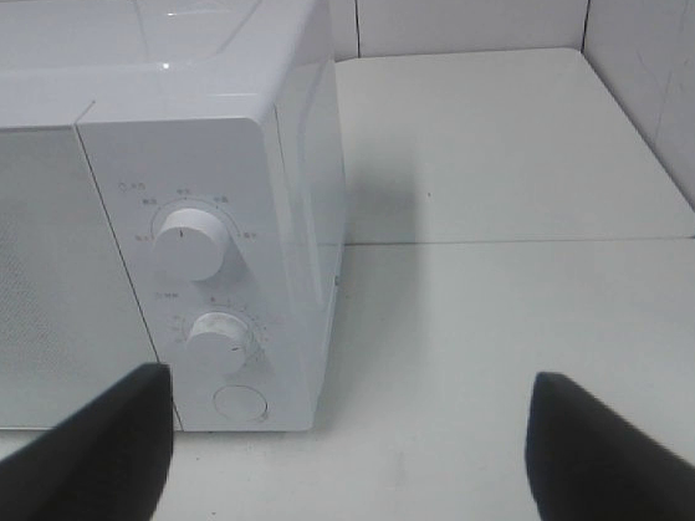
How far forward must the end effector still travel before its fingertips come level with the round button at [190, 241]? [centimetres]
Answer: Approximately 19.9 centimeters.
How far is it, along the gripper's heading, from the fingertips to the numbered dial at [221, 343]? [centimetres]
Answer: Looks like 21.6 centimeters.
How much left-right adjustment before the fingers are lined up with the round button at [190, 241]? [centimetres]
Answer: That's 8.1 centimeters left.
What side-to-side motion aligns the claw with the numbered dial at [221, 343]? [centimetres]
Answer: Around 7.3 centimeters left.
